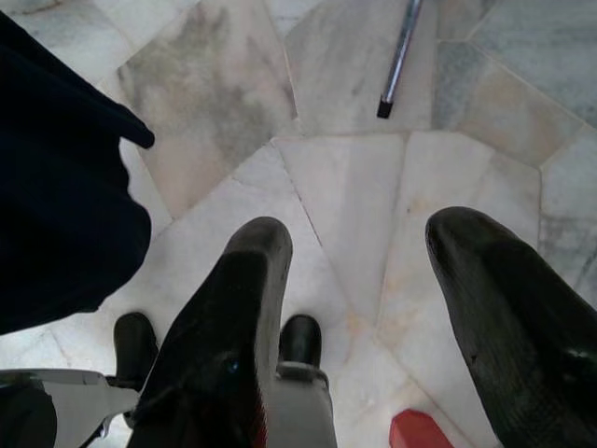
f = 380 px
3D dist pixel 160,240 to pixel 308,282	26.4 centimeters
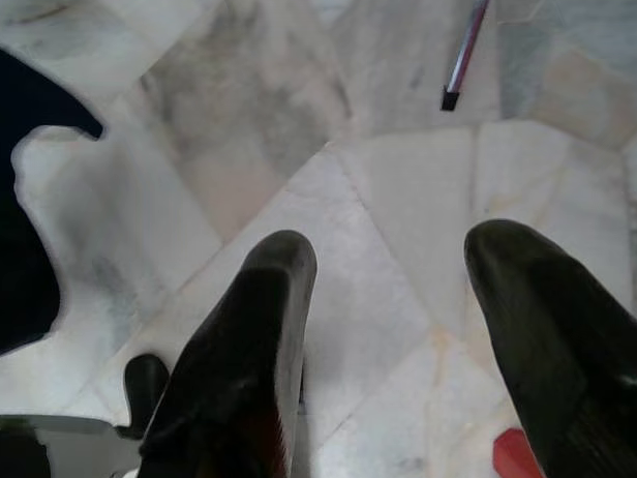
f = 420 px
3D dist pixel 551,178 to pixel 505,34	23.2 centimeters
